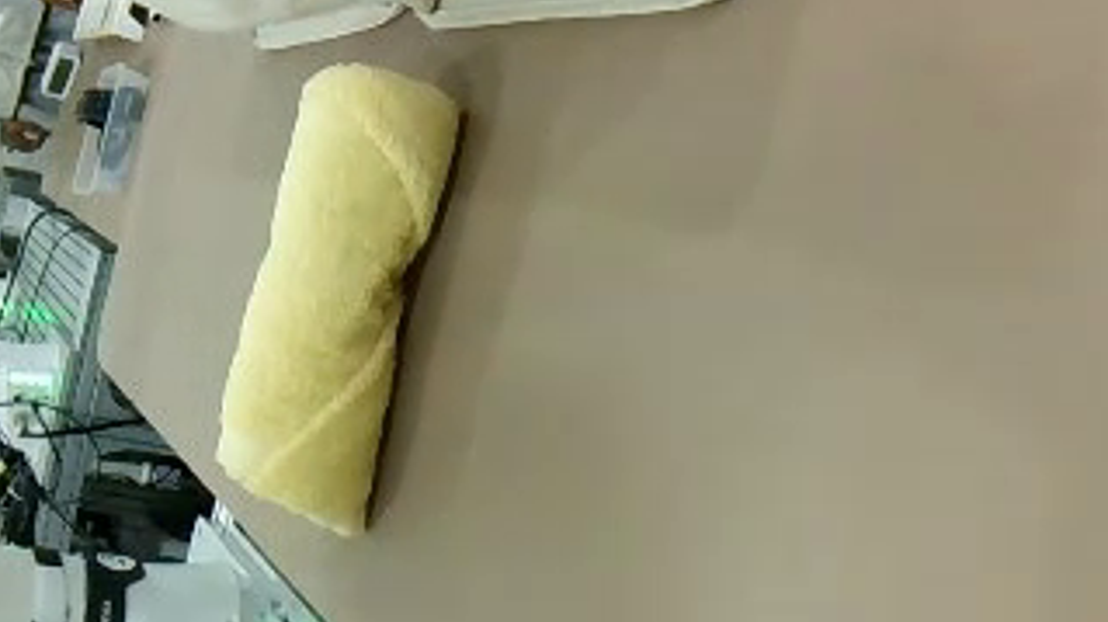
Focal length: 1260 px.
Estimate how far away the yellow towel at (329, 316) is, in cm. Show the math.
Real size ≈ 21.3 cm
Opposite edges: (282, 507), (390, 72)
Size in pixels = √((390 - 282)² + (507 - 72)²) = 448 px
Depth = focal length · real size / size in pixels = 1260 · 21.3 / 448 = 59.9 cm
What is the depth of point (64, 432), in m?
2.093
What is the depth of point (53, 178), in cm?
281.2
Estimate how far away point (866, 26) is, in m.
0.385
